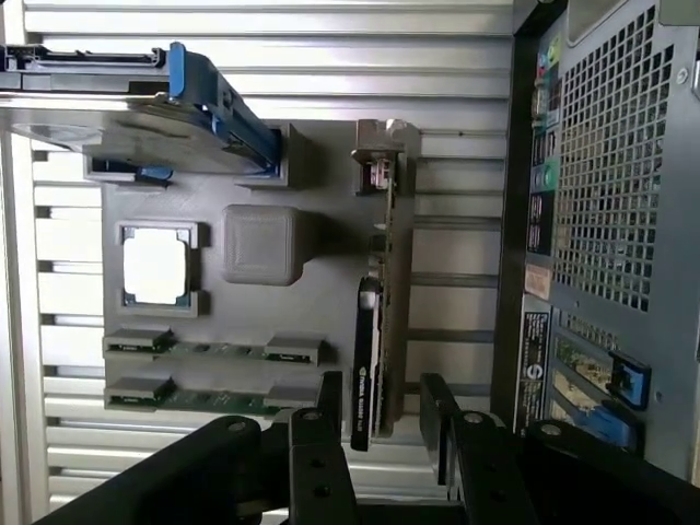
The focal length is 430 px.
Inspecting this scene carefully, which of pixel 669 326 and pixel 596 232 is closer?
pixel 669 326

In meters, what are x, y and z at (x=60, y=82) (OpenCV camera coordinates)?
(-0.097, -0.062, 0.143)

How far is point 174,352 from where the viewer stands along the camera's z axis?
29.0 cm

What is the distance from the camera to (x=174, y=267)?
0.946 feet

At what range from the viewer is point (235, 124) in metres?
0.178

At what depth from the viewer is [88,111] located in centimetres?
14.8

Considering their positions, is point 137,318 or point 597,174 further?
point 137,318

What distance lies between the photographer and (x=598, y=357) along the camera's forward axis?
18.9 centimetres

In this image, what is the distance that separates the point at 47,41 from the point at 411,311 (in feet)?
1.054

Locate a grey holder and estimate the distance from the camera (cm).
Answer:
(264, 246), 15.5 cm

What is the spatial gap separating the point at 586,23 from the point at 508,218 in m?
0.112

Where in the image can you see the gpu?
[372,329]

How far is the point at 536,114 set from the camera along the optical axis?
0.258m

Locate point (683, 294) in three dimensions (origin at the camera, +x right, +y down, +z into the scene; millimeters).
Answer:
(106, 9, 135)

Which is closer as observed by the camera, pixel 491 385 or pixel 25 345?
pixel 491 385

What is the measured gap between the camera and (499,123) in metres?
0.287

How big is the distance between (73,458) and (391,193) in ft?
1.063

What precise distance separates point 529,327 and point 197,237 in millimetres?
229

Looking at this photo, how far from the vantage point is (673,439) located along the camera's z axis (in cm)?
13.7
